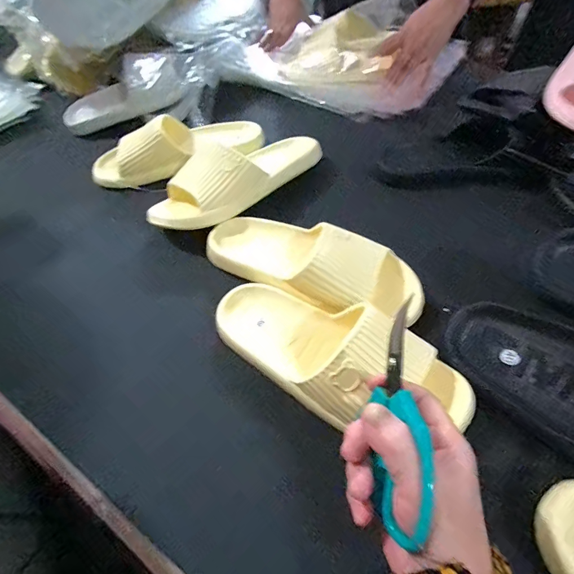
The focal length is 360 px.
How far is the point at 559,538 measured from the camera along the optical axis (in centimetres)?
25.2

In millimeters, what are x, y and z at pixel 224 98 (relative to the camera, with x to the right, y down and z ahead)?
(-115, -347, 668)

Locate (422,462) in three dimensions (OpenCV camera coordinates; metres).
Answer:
(0.075, 0.098, 0.202)

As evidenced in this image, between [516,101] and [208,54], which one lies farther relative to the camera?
[208,54]

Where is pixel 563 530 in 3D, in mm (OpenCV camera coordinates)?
(195, 172, 255)

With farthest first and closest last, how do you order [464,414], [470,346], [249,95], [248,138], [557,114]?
[249,95]
[248,138]
[557,114]
[470,346]
[464,414]

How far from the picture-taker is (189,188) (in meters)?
0.467

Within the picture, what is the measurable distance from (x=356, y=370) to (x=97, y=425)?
416mm

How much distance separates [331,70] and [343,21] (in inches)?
4.42

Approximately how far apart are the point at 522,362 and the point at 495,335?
3.0 centimetres

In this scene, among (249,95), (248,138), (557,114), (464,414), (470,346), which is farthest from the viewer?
(249,95)

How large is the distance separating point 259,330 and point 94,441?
0.326m

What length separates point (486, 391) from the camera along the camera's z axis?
328 mm

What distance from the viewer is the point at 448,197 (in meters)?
0.495

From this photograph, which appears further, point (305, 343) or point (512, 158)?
point (512, 158)

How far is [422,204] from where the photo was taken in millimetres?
497

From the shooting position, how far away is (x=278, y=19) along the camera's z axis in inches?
33.59

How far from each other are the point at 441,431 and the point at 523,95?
1.637ft

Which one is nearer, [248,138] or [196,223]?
[196,223]

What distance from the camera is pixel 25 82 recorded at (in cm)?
76.3

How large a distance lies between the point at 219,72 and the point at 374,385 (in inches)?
24.42

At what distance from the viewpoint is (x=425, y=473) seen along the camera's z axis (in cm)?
19.9

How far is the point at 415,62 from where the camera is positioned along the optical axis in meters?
0.627
